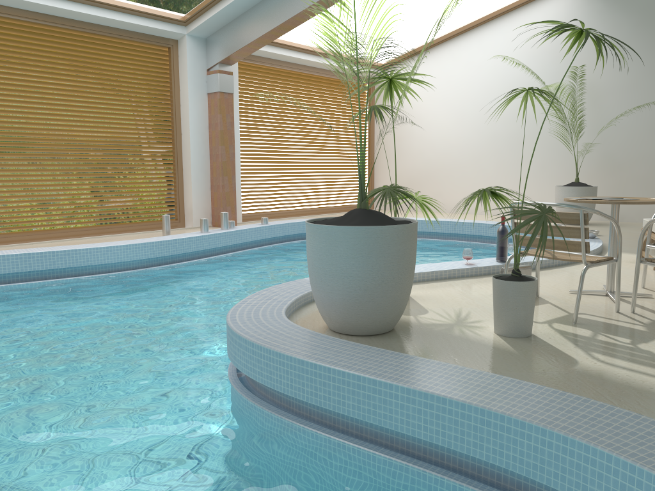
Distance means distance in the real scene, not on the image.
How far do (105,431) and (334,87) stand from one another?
10.7 meters

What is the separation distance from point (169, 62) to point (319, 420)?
305 inches

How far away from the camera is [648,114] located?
31.4ft

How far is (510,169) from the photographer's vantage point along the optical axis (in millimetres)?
11219

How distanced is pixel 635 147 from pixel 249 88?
6.89 m

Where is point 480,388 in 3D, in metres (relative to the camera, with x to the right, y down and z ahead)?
(0.61, 0.57, 2.25)

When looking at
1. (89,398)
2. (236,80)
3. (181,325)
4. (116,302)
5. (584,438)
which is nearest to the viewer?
(584,438)

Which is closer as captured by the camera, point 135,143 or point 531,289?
point 531,289

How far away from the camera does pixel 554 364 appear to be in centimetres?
276

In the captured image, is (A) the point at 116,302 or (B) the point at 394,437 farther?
(A) the point at 116,302

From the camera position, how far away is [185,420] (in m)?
2.75

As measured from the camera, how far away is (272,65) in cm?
1065

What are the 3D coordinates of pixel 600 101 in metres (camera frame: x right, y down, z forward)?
(4.83, -2.54, 10.02)

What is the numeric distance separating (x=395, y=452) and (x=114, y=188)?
24.3ft

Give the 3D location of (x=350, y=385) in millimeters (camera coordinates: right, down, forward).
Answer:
(98, 609, 2459)

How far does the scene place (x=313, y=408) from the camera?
2.75m

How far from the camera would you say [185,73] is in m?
9.01

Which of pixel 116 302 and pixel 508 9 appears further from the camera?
pixel 508 9

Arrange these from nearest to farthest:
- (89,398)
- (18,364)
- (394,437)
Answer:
1. (394,437)
2. (89,398)
3. (18,364)

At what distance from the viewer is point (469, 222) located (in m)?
9.30

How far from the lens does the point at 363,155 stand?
326 cm

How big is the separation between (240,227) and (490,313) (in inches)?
214

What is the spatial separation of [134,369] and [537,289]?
286 centimetres
